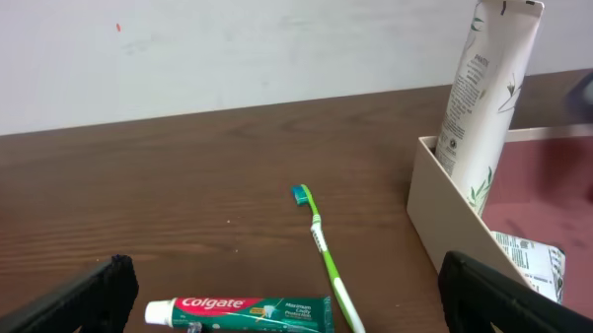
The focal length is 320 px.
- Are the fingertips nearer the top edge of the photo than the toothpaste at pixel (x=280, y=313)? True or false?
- true
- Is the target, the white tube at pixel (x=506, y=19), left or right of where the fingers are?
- right
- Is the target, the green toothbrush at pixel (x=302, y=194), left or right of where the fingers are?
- right
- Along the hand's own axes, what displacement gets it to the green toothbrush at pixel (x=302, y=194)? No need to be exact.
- right by 0.03 m, down by 0.13 m, forward by 0.25 m
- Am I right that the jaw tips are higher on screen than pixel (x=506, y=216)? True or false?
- false
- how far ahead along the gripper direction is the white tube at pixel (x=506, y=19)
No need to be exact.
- 0.15 m
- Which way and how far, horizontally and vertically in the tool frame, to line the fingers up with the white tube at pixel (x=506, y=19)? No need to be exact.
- right by 0.15 m, up by 0.06 m
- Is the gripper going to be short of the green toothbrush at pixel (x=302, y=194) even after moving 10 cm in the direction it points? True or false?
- true
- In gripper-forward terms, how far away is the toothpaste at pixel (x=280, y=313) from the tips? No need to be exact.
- 0.09 m
